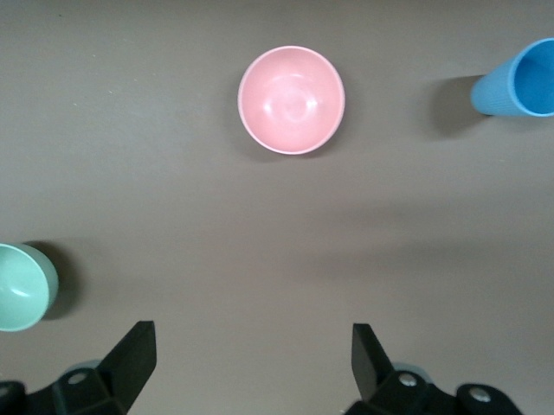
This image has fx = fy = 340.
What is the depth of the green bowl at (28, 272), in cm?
49.8
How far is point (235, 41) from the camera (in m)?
0.470
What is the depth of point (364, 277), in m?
0.518
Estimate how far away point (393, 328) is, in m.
0.530
